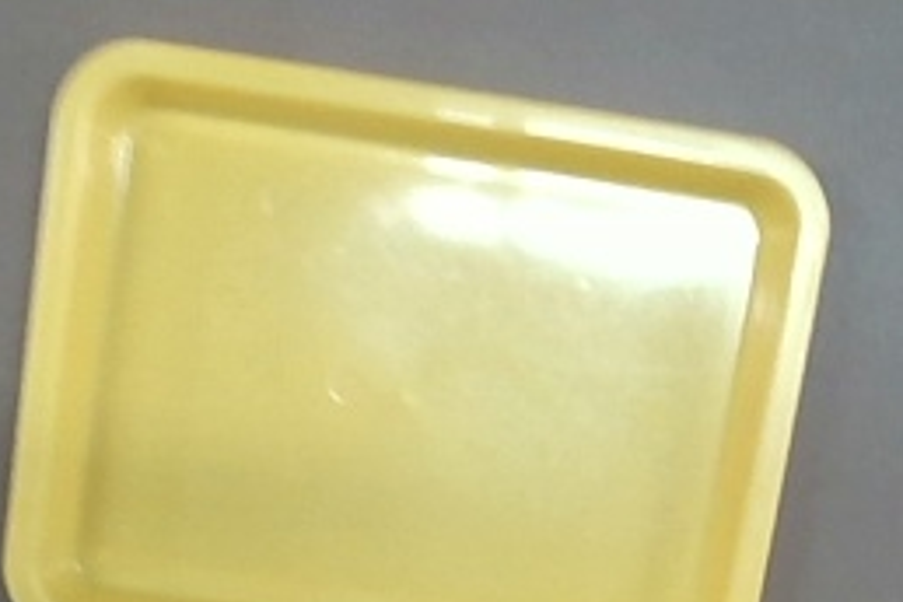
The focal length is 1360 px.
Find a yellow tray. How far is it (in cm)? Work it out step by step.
Location: (414, 376)
Edges: (31, 332), (785, 448)
Size in pixels = √((785 - 31)² + (448 - 332)²) = 763 px
Actual size ≈ 33.0 cm
Depth = focal length × actual size / size in pixels = 1360 × 33.0 / 763 = 58.8 cm
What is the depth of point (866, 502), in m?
0.62
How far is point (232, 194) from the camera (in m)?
0.60
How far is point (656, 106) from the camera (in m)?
0.59
